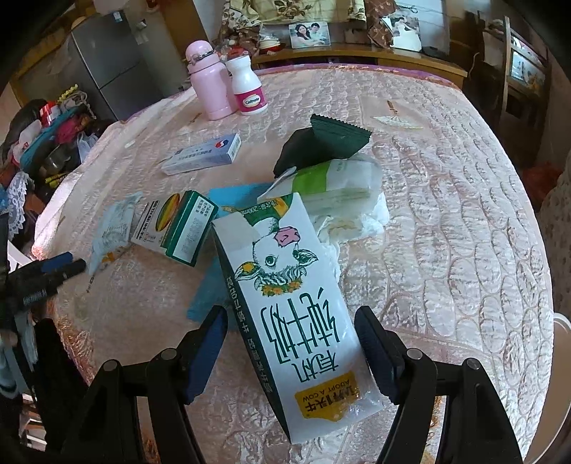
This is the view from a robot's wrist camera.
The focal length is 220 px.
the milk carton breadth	4.8 cm.
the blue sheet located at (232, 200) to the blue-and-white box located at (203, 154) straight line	12.5 cm.
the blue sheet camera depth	17.5 cm.
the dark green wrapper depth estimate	12.8 cm.
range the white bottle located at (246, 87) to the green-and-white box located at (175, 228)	28.6 cm.
